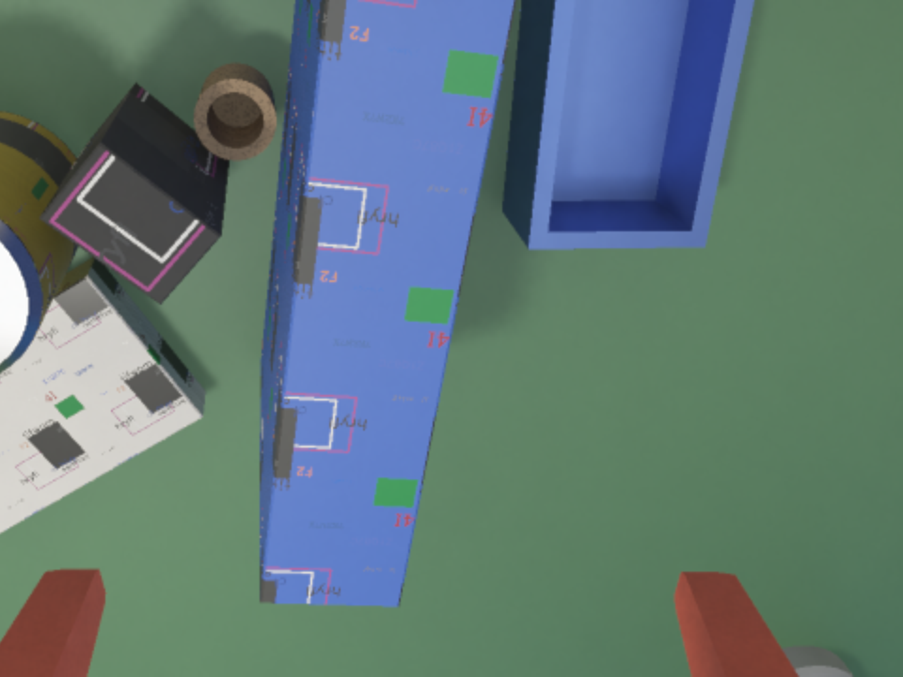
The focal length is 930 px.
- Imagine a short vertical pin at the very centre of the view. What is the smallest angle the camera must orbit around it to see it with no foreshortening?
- ~61°
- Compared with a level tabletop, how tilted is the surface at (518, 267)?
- ~0°
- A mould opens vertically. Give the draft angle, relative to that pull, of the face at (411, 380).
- ~90°
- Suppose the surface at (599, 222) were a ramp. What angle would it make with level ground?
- ~89°
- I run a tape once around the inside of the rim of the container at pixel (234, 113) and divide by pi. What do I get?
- ~22 millimetres
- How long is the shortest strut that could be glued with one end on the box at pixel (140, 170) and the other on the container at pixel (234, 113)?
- ~6 millimetres
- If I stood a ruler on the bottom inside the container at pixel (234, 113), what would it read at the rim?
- ~33 millimetres
